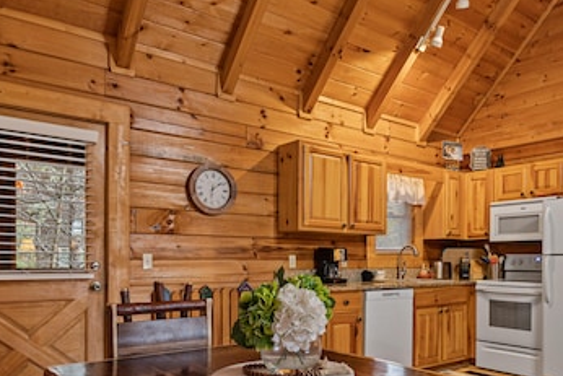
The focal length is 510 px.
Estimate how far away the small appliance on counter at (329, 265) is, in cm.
468.4
